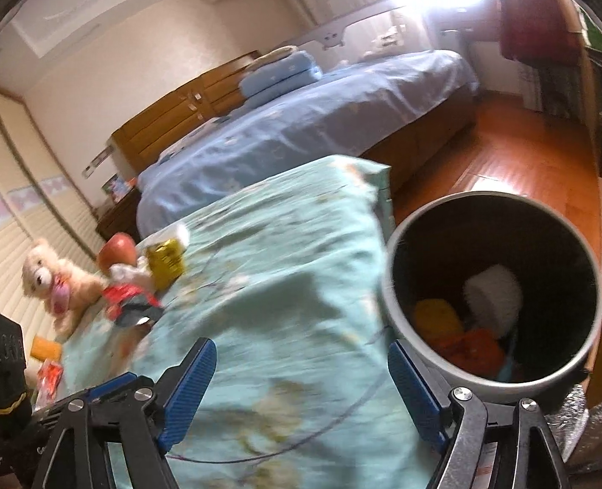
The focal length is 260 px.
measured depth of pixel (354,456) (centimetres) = 9.6
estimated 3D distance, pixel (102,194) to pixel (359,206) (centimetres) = 256.6
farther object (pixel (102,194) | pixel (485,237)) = pixel (102,194)
